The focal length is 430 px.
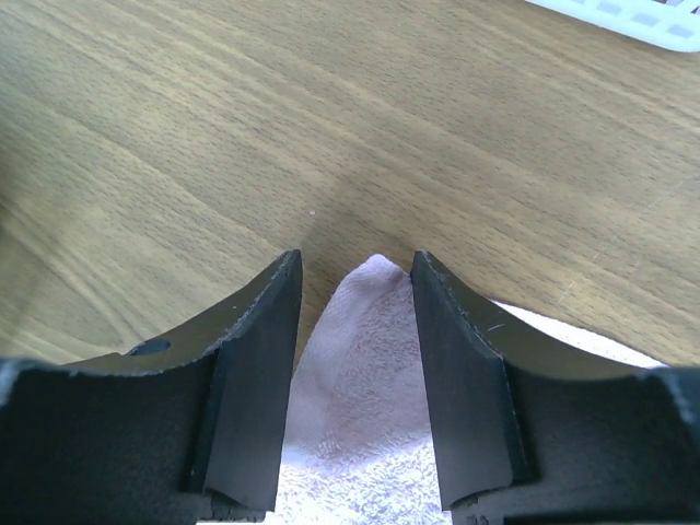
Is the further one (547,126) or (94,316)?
(94,316)

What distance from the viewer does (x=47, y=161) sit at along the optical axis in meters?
0.19

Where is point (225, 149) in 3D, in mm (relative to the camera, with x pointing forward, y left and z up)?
(172, 55, 36)

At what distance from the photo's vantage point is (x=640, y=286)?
142 millimetres

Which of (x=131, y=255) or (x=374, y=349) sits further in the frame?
(x=131, y=255)

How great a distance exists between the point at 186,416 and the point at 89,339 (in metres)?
0.15

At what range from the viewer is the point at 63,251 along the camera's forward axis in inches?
7.25

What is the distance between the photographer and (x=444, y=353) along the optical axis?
0.319 ft

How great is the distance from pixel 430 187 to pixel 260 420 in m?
0.10

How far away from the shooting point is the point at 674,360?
0.14 metres

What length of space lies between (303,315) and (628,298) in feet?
0.38

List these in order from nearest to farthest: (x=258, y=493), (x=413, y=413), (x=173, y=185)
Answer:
(x=258, y=493) < (x=413, y=413) < (x=173, y=185)

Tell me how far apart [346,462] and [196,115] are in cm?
15.2

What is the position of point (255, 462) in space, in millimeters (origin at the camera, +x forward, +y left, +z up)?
(89, 23, -50)

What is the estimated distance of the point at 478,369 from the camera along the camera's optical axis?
71 millimetres

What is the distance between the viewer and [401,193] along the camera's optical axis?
0.16m

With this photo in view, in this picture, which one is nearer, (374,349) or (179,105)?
(374,349)

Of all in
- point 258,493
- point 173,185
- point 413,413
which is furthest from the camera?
point 173,185

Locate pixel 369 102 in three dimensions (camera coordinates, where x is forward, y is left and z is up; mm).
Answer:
(162, -4, 52)

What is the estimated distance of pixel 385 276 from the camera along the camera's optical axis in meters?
0.15

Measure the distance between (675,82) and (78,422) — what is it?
18.7cm

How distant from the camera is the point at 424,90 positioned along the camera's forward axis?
0.16 m
